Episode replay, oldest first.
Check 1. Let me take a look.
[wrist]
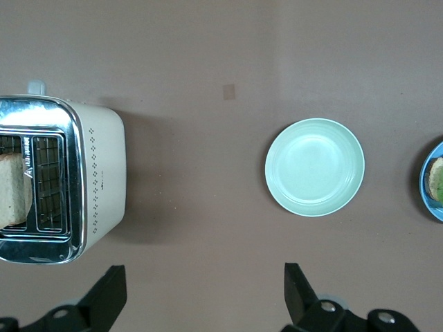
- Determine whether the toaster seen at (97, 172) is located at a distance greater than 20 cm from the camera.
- yes
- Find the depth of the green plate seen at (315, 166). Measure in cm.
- 54.9 cm
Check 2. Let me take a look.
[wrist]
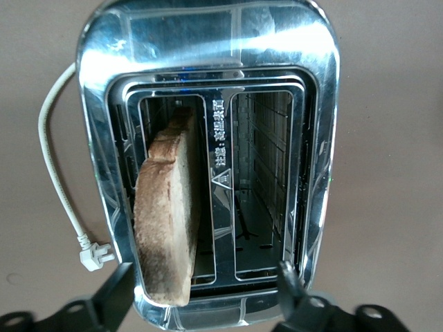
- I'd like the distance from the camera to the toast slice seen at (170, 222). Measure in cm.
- 13.6 cm
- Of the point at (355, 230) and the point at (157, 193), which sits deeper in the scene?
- the point at (355, 230)
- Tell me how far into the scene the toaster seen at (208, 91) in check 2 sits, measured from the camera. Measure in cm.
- 14.9 cm
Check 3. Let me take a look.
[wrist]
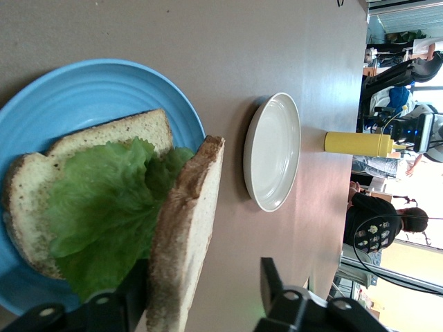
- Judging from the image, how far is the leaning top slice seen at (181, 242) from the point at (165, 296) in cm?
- 3.1 cm
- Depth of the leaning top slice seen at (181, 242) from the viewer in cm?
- 12.4 cm
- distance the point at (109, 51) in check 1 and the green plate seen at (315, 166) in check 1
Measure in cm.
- 47.5 cm
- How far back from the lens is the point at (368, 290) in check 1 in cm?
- 59.3 cm
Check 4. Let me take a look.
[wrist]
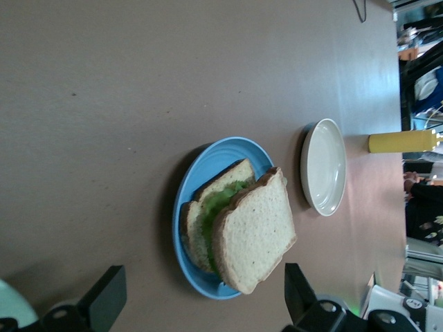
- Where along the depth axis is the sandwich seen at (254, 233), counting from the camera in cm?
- 30.7 cm
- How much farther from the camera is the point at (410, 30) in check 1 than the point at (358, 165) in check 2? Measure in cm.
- 13.3 cm
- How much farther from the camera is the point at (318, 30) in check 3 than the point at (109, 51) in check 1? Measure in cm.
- 8.4 cm
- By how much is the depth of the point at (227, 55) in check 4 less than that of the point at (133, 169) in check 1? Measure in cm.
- 19.9 cm
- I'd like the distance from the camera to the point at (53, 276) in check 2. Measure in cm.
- 39.8 cm
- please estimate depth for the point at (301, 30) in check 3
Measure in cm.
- 52.9 cm
